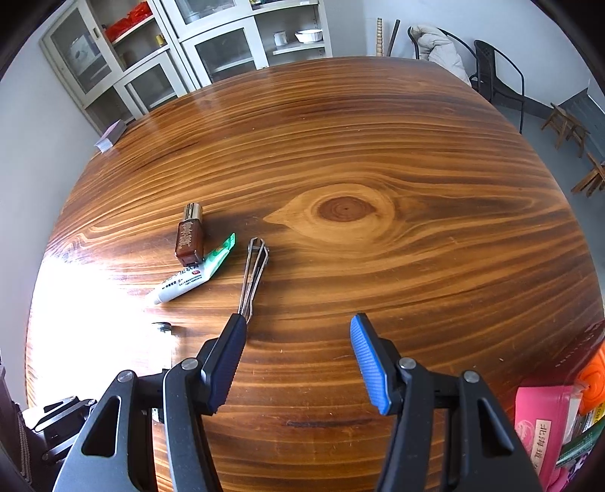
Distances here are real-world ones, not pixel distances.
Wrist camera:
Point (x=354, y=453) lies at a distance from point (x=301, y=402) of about 5 centimetres.
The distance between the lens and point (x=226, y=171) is 23 centimetres.
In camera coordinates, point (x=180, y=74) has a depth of 92 centimetres.
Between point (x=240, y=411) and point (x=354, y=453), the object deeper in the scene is point (x=240, y=411).
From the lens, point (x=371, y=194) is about 18 centimetres away.
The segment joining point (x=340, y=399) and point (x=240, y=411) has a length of 7 centimetres.
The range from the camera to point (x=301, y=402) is 13 centimetres.
